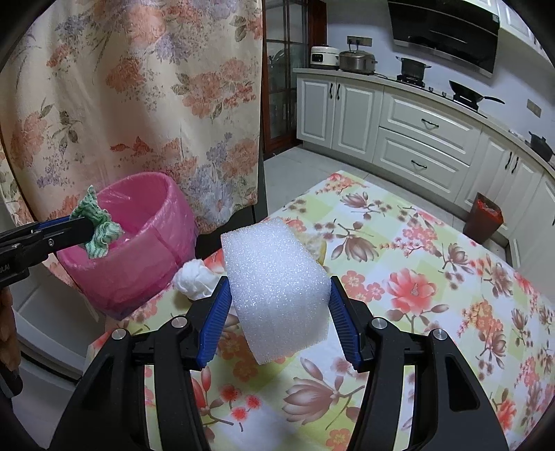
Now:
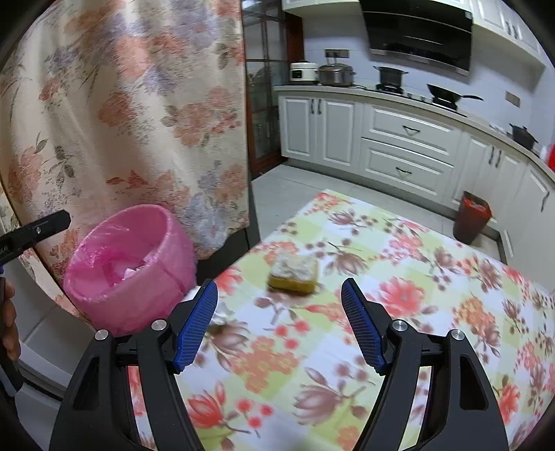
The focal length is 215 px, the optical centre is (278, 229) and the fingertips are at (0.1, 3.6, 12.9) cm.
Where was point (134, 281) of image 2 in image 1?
[126, 249]
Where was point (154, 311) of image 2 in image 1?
[146, 283]
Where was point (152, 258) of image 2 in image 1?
[148, 226]
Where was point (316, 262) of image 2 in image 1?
[324, 243]
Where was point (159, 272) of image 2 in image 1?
[153, 241]
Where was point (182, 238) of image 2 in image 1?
[183, 207]
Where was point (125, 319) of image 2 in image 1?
[115, 289]
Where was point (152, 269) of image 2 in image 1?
[146, 237]
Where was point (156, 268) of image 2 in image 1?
[151, 237]
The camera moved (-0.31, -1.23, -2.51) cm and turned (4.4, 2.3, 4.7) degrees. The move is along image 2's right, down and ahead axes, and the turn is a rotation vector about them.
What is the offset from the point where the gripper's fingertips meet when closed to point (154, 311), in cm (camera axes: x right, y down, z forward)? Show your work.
In image 1: (146, 283)
Lens distortion: too large to triangulate
Estimated depth ≈ 26.4 cm
Right of the camera ≈ -18.6 cm
Down from the camera ≈ 12.3 cm
Offset = (right, down, depth) − fingertips = (-18.6, 12.3, 26.4) − (0.1, 3.6, 12.9) = (-18.7, 8.7, 13.5) cm
Between the fingers? no
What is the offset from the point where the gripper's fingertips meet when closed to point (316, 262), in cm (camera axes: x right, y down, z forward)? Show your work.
In image 1: (324, 243)
Lens distortion: small
Without the rotation = (324, 243) rotated by (-4.4, -2.3, -4.7) degrees = (317, 256)
Disparity in y = 256 − 262 = -6 px, too small to triangulate
Estimated depth ≈ 29.9 cm
Right of the camera = (x − centre x) × depth ÷ focal length = (316 − 278) × 29.9 ÷ 215 = 5.3 cm
Down from the camera = (y − centre y) × depth ÷ focal length = (262 − 229) × 29.9 ÷ 215 = 4.6 cm
Offset = (right, down, depth) − fingertips = (5.3, 4.6, 29.9) − (0.1, 3.6, 12.9) = (5.2, 1.0, 17.0) cm
Between the fingers? no
